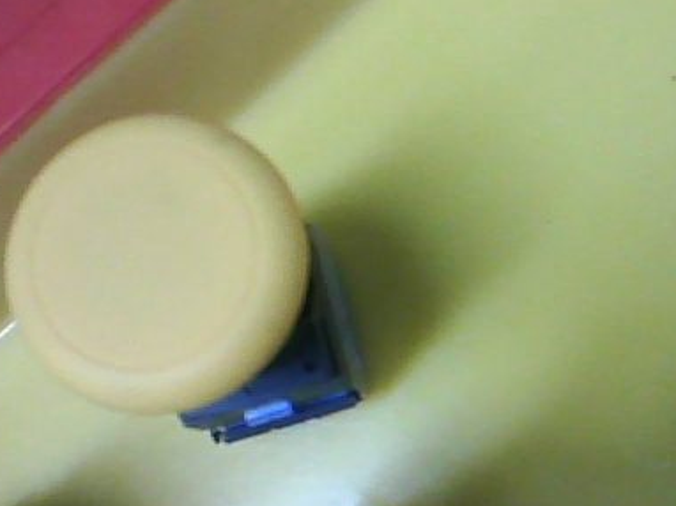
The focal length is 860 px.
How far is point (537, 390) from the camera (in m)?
0.175
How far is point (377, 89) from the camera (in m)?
0.190
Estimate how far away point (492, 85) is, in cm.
18.6
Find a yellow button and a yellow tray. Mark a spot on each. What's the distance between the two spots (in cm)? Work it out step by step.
Yellow button: at (156, 259), depth ~ 11.1 cm
Yellow tray: at (636, 204), depth ~ 17.8 cm
Offset in the image plane ~ 8.2 cm
Depth offset = 17.8 - 11.1 = 6.7 cm
Total distance = sqrt(offset in the image plane**2 + depth offset**2) = sqrt(8.2**2 + 6.7**2) = 10.6 cm
